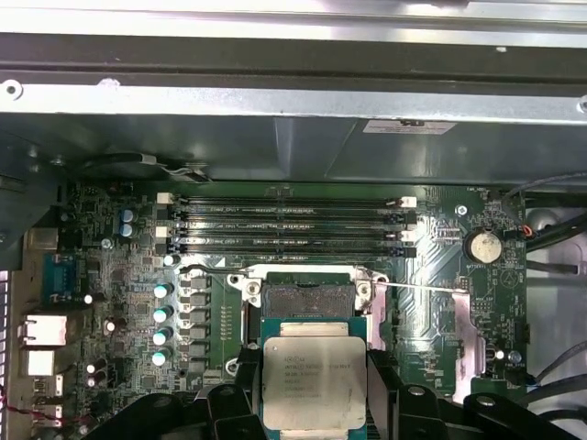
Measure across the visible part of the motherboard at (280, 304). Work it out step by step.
Real size: about 28.6 cm
Edge pixels: (65, 311), (524, 297)
Apparent size = sqrt((524 - 65)^2 + (311 - 297)^2) = 459 px
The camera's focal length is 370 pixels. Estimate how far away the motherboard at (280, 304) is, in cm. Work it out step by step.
Depth = focal length * real size / apparent size = 370 * 28.6 / 459 = 23.1 cm
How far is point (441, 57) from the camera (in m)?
0.086
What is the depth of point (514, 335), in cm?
23.5
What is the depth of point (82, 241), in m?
0.233
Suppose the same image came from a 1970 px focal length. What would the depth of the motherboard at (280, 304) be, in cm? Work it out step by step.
Depth = focal length * real size / apparent size = 1970 * 28.6 / 459 = 122.7 cm
